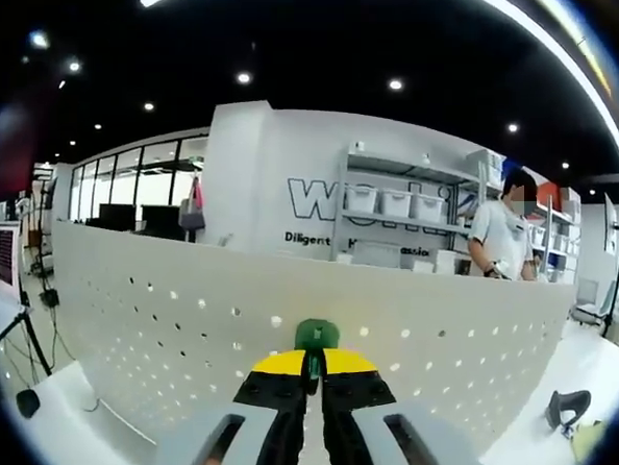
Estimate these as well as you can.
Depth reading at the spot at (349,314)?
About 0.12 m

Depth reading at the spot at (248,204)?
About 2.35 m

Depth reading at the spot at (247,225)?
About 2.37 m

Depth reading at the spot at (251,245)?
About 2.50 m

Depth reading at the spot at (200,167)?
About 3.08 m

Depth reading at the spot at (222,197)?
About 2.36 m

